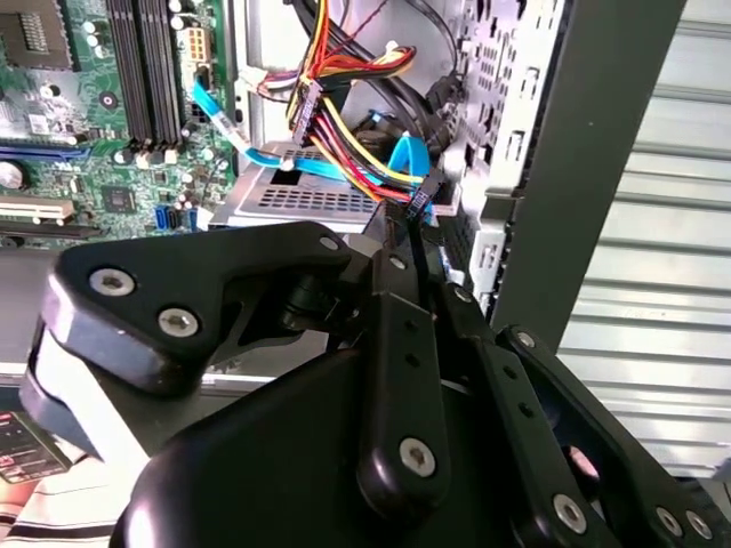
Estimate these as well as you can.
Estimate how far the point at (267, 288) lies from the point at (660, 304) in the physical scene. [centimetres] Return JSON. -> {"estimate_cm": 44}
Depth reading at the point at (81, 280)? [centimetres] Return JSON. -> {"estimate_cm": 7}
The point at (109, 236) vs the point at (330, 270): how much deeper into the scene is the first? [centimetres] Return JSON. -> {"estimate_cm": 25}
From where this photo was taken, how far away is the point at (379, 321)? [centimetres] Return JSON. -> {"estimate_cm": 9}
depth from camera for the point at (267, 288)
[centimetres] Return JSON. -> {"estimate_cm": 10}
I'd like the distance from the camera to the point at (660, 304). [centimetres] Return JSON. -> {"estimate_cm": 42}
